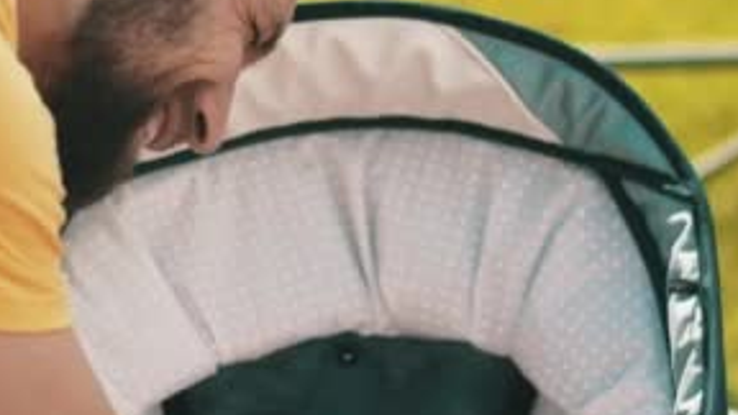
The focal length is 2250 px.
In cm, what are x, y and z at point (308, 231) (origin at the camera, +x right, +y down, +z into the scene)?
(-7, 3, 246)

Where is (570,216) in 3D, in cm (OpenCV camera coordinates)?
(21, 1, 235)

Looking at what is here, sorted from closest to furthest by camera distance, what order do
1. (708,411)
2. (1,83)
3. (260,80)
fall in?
(1,83) → (708,411) → (260,80)

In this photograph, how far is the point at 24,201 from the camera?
4.63 feet

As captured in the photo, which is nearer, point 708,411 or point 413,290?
point 708,411

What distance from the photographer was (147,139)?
1.87 meters

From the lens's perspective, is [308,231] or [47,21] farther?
[308,231]

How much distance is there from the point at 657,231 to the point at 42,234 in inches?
37.4

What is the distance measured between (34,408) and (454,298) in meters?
1.09

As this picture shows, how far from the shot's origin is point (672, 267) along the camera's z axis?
2129 mm

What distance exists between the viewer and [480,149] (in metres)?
2.42

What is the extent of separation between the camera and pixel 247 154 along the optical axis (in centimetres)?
245

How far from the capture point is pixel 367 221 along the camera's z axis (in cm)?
247

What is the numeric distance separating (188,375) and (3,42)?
3.39 ft

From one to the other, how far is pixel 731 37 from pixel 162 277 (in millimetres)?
2875

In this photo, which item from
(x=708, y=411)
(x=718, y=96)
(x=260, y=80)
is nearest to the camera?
(x=708, y=411)

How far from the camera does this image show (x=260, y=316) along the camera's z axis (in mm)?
2452

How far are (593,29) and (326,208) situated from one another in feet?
8.85

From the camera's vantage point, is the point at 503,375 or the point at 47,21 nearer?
the point at 47,21

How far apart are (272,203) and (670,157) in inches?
18.8

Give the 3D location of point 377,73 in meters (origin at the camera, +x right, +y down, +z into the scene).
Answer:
(0.01, -0.14, 2.39)

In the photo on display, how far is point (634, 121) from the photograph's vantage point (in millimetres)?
2263

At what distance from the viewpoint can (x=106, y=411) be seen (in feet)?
4.76
